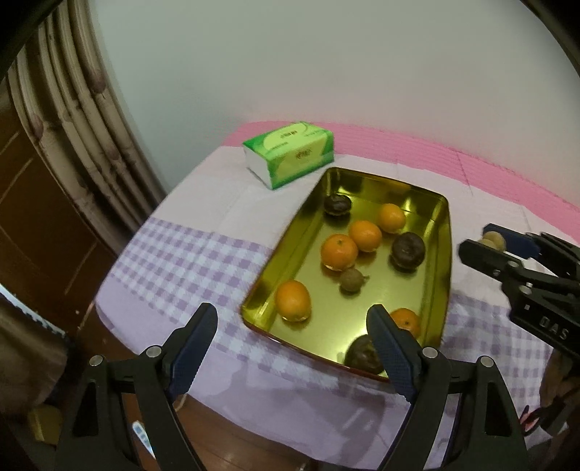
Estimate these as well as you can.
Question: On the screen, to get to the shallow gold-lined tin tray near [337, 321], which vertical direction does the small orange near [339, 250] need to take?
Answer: down

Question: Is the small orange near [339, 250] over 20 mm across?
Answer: Yes.

